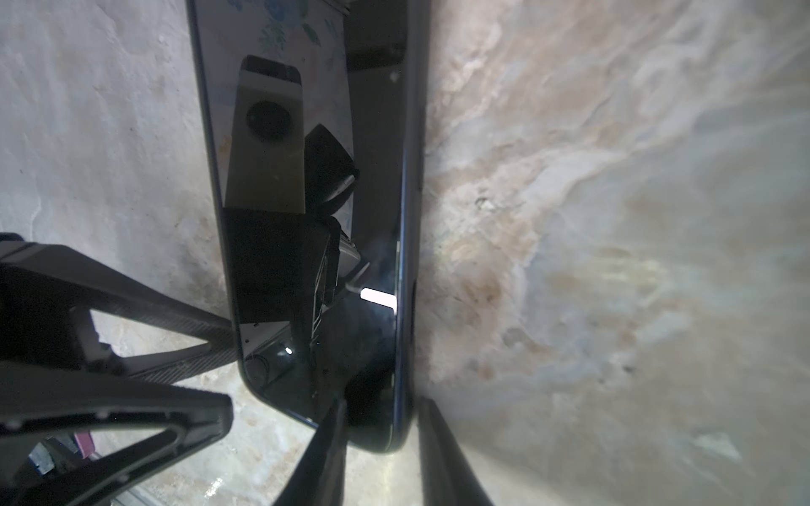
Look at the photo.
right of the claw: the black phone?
no
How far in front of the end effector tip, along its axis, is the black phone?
roughly 3.0 cm
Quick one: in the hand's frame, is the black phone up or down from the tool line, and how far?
9.4 cm up
